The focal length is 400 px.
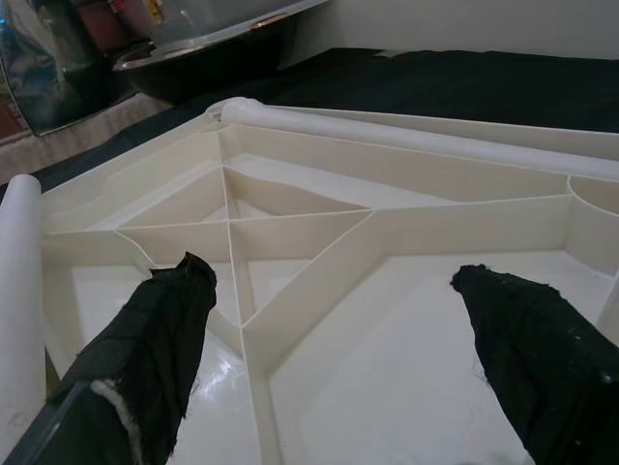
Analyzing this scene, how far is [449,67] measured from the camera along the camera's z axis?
0.511 metres

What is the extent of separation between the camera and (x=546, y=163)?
22.1 centimetres

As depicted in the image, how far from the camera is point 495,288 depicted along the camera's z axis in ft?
0.280

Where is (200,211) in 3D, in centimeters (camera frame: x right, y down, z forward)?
(-9.4, -1.8, 33.1)

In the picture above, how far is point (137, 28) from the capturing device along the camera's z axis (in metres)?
0.865

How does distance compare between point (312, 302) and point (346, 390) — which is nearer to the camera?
point (346, 390)

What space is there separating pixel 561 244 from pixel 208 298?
0.586 ft

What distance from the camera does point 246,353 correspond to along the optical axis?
6.76 inches

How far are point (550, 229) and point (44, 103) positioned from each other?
3.221ft

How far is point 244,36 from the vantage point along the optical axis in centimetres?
63.6

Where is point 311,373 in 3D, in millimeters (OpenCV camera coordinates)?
(0, 61, 173)

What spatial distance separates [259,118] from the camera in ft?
1.340

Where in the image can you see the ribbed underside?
(319,233)

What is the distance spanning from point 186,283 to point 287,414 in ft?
0.314

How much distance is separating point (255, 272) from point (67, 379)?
0.625 feet

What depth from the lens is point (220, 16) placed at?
2.067 ft

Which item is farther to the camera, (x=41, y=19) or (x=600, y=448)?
(x=41, y=19)

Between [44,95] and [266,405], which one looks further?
[44,95]
